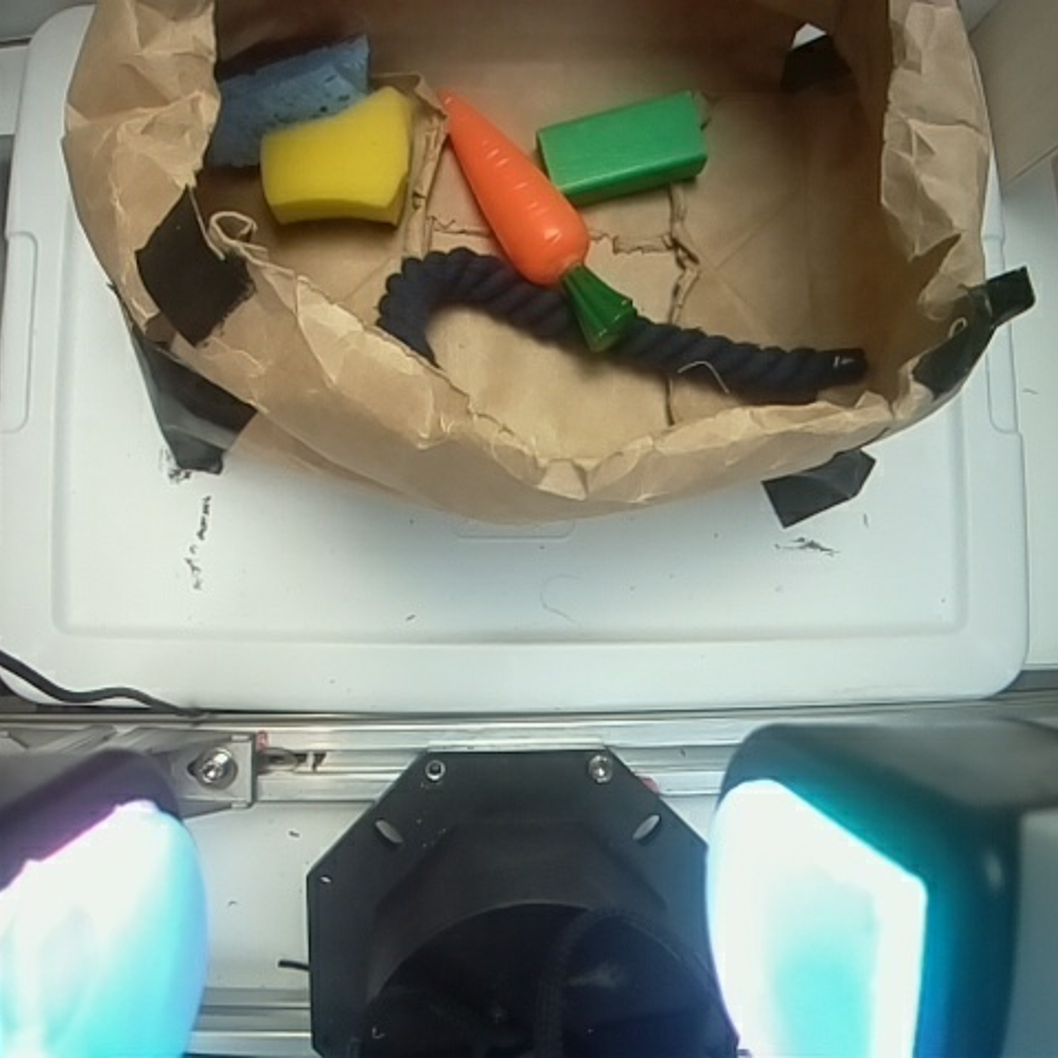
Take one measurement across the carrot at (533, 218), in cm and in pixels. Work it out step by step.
Real size ≈ 2.9 cm
Edge pixels: (500, 249), (560, 194)
Size in the image = √((560 − 500)² + (249 − 194)²) = 81 px
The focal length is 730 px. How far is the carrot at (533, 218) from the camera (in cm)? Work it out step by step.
Distance from the camera = focal length × real size / size in the image = 730 × 2.9 / 81 = 26.1 cm
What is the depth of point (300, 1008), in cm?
28.6
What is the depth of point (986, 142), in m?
0.185
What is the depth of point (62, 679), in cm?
28.4
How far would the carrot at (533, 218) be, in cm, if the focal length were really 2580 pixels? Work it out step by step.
Distance from the camera = focal length × real size / size in the image = 2580 × 2.9 / 81 = 92.4 cm
